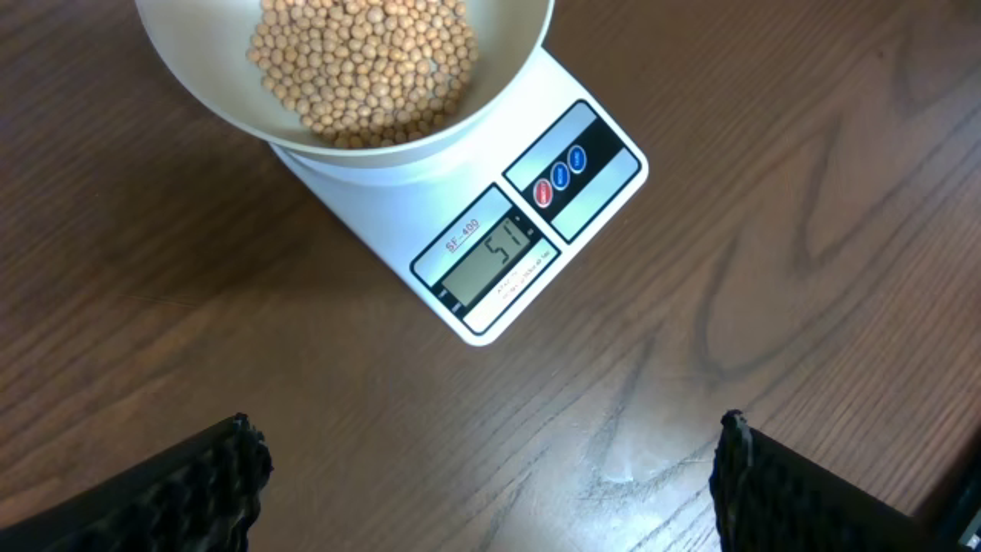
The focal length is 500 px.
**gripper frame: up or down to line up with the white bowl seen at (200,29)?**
up

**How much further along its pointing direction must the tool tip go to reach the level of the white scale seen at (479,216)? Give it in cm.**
19.0 cm

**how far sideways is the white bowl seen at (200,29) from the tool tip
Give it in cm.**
13.0 cm to the left

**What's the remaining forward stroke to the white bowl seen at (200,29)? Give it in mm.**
173 mm

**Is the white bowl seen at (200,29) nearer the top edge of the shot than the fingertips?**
yes

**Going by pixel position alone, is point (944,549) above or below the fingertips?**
below

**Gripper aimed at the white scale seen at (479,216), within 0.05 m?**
yes

